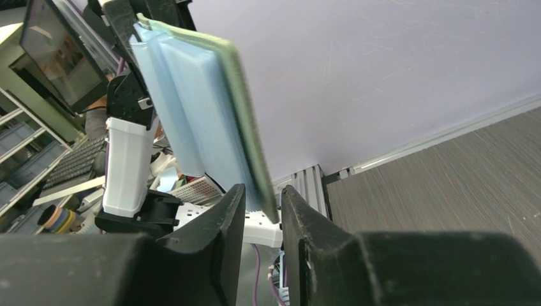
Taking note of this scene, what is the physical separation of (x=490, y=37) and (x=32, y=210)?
410.4 cm

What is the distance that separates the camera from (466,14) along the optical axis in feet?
1.873

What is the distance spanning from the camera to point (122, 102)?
34.3 centimetres

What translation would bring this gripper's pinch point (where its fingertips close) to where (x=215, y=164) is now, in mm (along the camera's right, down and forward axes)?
(-31, -13, 32)

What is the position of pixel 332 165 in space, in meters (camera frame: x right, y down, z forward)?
(0.195, 0.027, 0.831)

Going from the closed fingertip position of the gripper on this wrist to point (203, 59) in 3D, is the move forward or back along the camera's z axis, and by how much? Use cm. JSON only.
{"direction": "back", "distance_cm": 2.1}

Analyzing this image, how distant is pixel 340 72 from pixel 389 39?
124 millimetres

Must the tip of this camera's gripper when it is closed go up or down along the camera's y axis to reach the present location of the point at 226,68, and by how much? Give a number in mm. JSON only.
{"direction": "up", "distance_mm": 59}

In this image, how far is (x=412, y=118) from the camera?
0.722 m

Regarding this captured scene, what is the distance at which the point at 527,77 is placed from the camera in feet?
2.104

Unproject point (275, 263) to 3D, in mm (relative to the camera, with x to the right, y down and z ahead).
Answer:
(19, 246, 632)

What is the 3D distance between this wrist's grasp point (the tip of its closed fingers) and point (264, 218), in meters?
0.366

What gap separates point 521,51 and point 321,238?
0.808 metres

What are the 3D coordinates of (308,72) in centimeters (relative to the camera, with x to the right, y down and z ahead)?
(10.0, -20.3, 66.5)

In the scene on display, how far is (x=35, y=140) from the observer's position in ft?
11.350

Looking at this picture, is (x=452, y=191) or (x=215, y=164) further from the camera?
(x=452, y=191)

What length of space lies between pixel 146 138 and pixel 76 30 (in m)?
0.420

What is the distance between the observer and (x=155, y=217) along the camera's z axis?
471 mm

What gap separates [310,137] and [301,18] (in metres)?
0.309

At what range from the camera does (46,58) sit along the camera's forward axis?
628mm

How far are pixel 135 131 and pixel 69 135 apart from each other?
4.433 meters

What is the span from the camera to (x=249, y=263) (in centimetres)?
67.9

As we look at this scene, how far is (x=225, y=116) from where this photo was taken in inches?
5.51

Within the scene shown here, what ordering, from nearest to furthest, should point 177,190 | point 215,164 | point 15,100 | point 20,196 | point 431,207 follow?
point 215,164
point 431,207
point 177,190
point 20,196
point 15,100

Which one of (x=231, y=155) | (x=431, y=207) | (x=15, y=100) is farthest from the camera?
(x=15, y=100)

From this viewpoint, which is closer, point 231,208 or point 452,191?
point 231,208

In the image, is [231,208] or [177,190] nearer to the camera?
[231,208]
